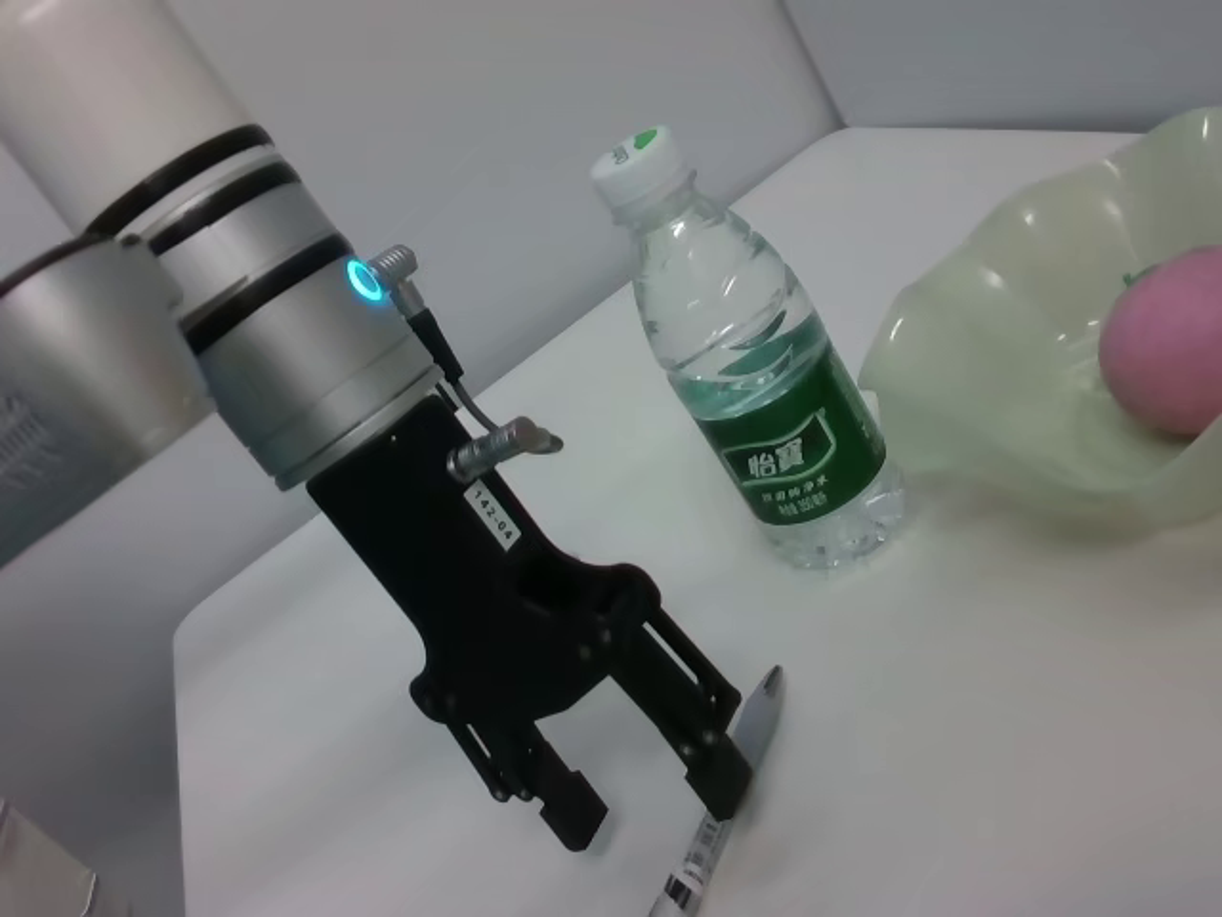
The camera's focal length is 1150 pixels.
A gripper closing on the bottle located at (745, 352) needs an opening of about 5.6 cm.
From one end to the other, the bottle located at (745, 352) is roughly 17.9 cm.
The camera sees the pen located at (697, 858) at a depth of 35.9 cm.
